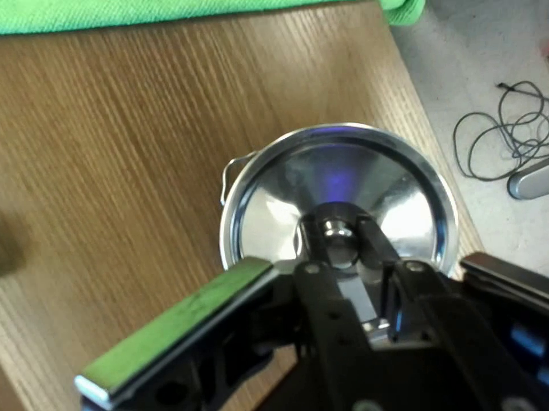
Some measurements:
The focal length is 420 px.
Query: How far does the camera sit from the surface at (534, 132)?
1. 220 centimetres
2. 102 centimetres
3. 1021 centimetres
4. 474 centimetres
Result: 2
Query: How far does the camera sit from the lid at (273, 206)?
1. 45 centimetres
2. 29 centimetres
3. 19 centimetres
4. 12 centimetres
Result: 3
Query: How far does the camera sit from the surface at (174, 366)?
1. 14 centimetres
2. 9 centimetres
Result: 2
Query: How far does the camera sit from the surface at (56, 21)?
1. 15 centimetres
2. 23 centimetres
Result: 2
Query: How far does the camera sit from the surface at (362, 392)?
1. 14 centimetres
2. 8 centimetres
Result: 2
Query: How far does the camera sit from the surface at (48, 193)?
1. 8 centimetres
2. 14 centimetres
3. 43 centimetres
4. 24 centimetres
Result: 4
